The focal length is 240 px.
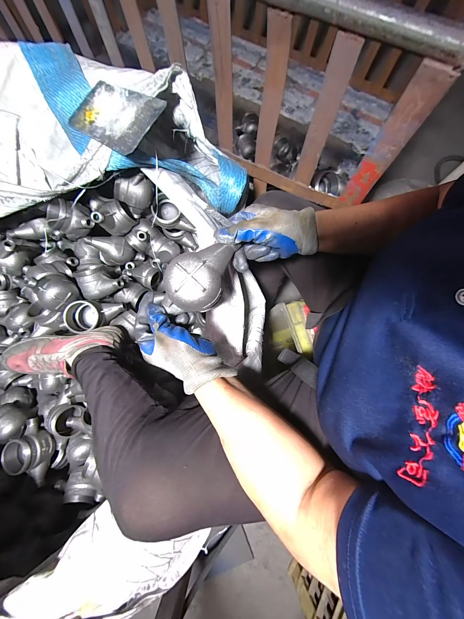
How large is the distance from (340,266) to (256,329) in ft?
0.597

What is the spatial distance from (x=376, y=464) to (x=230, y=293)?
0.340 metres

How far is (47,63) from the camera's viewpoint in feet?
1.603

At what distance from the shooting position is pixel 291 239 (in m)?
0.323

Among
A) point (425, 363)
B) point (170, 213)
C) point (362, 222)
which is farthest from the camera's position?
point (170, 213)

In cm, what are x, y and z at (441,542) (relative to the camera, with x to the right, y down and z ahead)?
(10.7, 11.9, 12.1)

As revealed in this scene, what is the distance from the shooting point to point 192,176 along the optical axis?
22.47 inches

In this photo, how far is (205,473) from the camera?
0.857 ft

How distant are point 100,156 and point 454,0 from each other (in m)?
1.277

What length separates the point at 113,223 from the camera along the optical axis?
0.610 meters

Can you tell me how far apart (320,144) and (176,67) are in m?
0.293

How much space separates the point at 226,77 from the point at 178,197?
0.245 meters

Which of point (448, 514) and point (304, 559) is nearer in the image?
point (448, 514)

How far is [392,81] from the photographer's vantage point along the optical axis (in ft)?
3.492

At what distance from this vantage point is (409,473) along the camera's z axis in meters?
0.140

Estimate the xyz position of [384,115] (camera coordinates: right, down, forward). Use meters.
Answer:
(0.693, -0.882, 1.078)

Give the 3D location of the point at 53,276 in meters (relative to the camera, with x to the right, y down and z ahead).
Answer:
(-0.423, -0.079, 0.564)

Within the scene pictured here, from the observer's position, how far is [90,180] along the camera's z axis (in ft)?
1.625

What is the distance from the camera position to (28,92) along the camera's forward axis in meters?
0.483

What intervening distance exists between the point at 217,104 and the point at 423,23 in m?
0.356

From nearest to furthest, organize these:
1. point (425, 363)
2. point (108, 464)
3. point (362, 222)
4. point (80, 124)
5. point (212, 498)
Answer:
point (425, 363) < point (212, 498) < point (108, 464) < point (362, 222) < point (80, 124)

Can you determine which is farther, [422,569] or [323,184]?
[323,184]

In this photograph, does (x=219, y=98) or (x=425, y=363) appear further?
(x=219, y=98)
